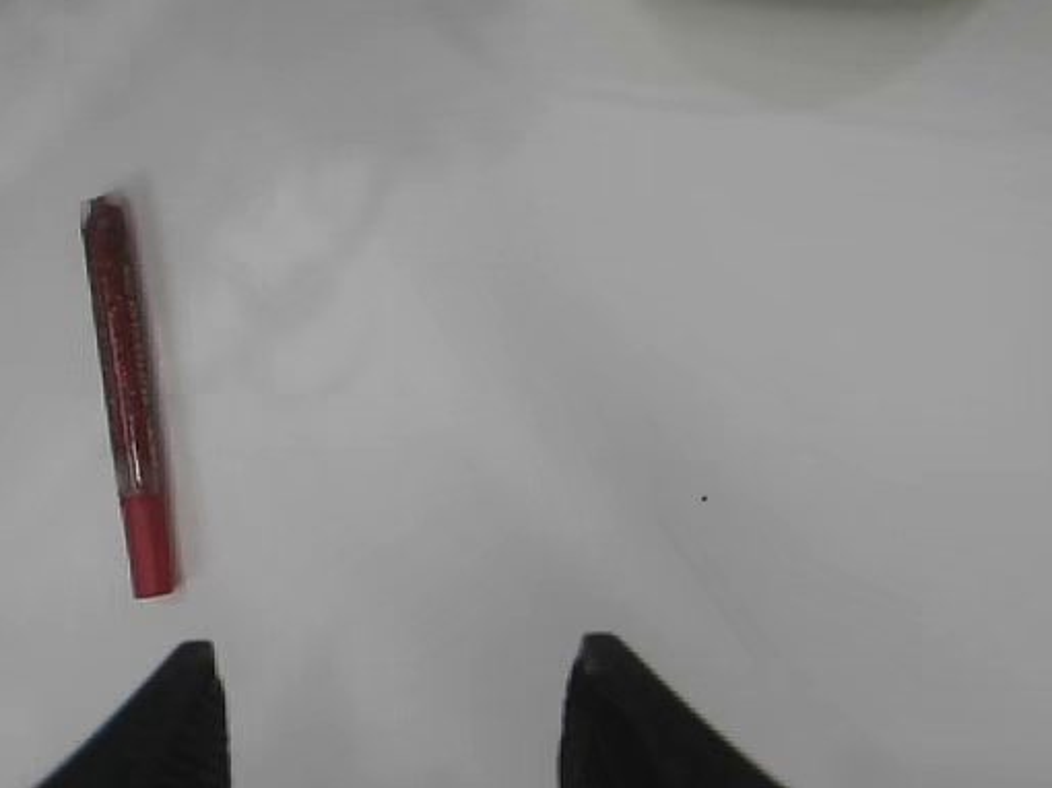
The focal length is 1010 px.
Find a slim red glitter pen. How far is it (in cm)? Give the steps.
Position in the image: (108, 230)
Opposite edges: (103, 197), (157, 594)
Apparent span = √((157 - 103)² + (594 - 197)²) = 401 px
True span ≈ 12.7 cm
Depth = focal length · true span / apparent span = 1010 · 12.7 / 401 = 32.0 cm
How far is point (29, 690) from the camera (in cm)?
34.0
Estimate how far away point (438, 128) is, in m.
0.315
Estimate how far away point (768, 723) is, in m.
0.293
